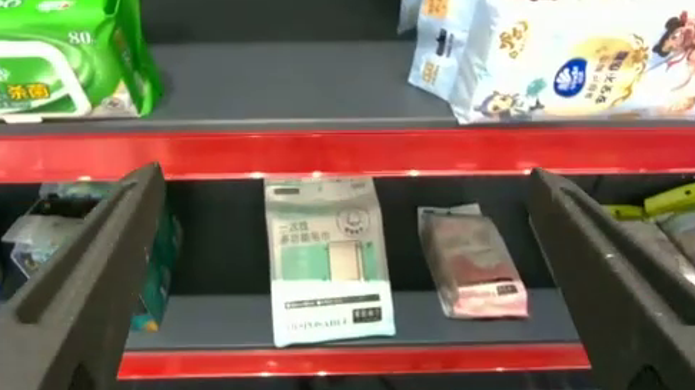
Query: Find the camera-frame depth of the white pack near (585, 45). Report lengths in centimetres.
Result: 36.0 cm
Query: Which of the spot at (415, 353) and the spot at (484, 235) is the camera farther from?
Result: The spot at (484, 235)
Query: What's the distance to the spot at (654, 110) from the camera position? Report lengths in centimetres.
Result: 40.7 cm
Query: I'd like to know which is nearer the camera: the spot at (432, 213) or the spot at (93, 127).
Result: The spot at (93, 127)
